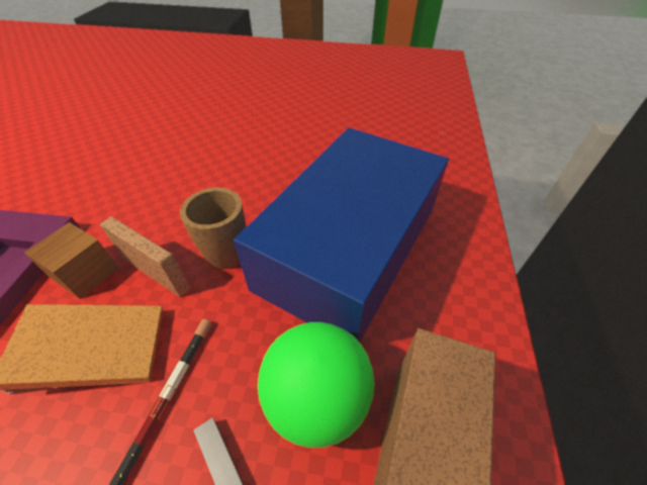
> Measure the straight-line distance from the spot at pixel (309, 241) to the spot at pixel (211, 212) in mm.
110 mm
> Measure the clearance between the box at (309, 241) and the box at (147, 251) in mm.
50 mm
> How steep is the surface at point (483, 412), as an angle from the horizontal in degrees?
0 degrees
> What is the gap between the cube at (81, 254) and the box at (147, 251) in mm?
8 mm
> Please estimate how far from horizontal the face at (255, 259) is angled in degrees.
90 degrees
